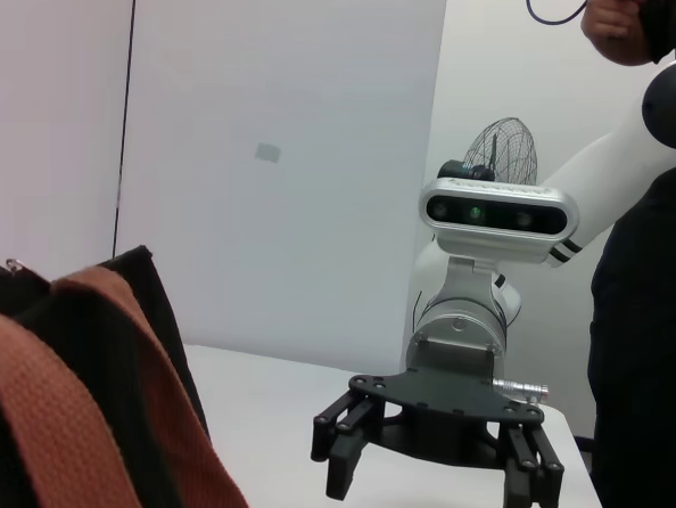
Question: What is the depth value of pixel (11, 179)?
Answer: 27.7 inches

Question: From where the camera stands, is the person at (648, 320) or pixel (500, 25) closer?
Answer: the person at (648, 320)

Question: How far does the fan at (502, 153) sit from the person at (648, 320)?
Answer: 66.5 inches

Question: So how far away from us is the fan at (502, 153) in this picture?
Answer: 104.0 inches

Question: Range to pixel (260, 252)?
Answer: 35.3 inches

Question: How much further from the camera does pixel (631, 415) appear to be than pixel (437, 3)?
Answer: 10.0 inches

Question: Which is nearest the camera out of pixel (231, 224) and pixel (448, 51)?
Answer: pixel (231, 224)

